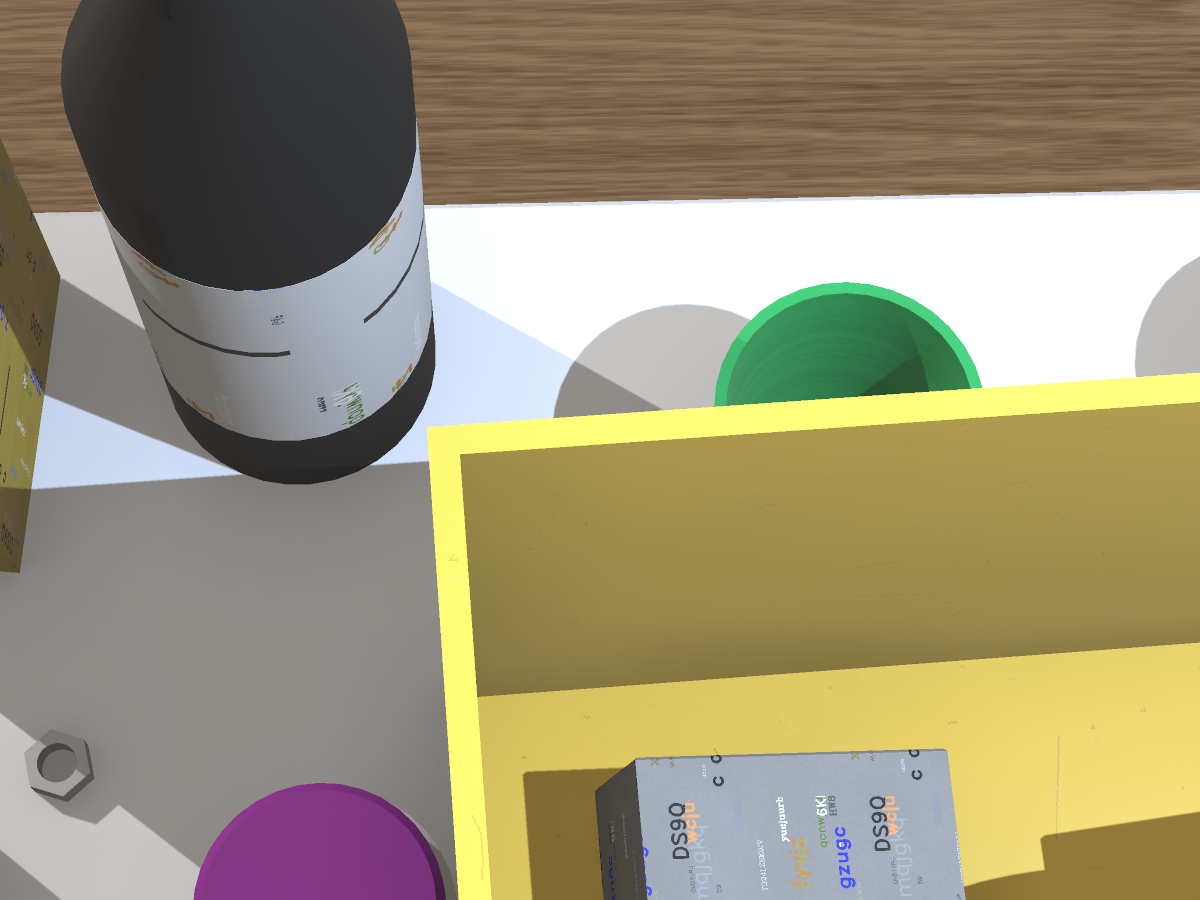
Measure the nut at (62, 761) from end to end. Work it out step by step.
True size ≈ 1.8 cm
Endpoints: (32, 788), (85, 742)
Size in pixels = √((85 − 32)² + (788 − 742)²) = 70 px
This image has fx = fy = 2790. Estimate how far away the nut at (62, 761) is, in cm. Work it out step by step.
Distance = focal length × true size / size in pixels = 2790 × 1.8 / 70 = 71.7 cm
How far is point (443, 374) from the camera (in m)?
0.783
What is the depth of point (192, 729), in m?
0.751
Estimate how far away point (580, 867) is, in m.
0.739
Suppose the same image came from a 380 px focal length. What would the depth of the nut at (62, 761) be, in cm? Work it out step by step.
Distance = focal length × true size / size in pixels = 380 × 1.8 / 70 = 9.8 cm
